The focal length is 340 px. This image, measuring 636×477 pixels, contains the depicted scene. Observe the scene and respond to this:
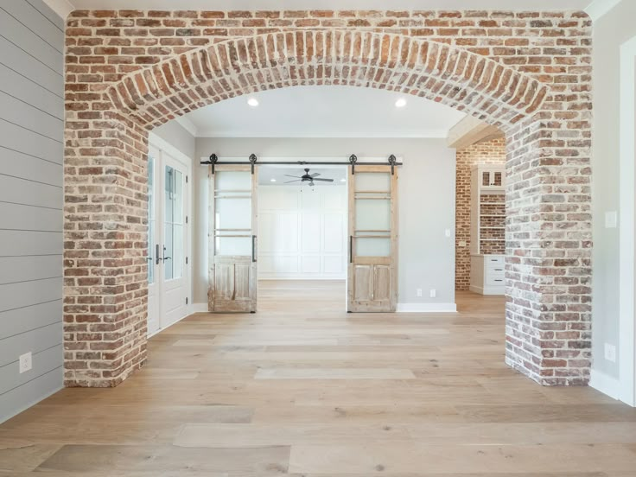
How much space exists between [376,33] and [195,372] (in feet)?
10.3

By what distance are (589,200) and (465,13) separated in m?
1.77

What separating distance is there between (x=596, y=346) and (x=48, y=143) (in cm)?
436

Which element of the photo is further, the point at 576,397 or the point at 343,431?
the point at 576,397

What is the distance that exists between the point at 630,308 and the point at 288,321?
360cm

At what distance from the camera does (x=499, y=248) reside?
24.3ft

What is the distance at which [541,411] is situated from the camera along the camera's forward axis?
2.23 meters

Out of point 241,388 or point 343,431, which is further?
point 241,388

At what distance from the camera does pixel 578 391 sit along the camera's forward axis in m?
2.53

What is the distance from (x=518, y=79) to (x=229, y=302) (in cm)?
459

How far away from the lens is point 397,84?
9.70ft

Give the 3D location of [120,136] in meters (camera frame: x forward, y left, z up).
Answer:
(2.68, 1.57, 0.81)

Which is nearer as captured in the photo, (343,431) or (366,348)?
(343,431)

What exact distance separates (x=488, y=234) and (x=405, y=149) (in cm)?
333

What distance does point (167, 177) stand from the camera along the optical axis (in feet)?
15.0

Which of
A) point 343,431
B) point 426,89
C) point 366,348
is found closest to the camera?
point 343,431

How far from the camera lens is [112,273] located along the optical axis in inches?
103

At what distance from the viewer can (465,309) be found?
5.55 m

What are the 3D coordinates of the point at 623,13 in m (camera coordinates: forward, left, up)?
(2.39, -2.16, 1.59)

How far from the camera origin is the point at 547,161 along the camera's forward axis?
2.65 m

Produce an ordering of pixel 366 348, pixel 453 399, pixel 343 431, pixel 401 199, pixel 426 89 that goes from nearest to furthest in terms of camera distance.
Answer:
pixel 343 431, pixel 453 399, pixel 426 89, pixel 366 348, pixel 401 199

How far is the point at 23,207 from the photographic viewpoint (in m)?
2.23

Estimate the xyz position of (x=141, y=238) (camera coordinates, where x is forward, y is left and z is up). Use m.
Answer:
(2.96, 1.55, 0.00)
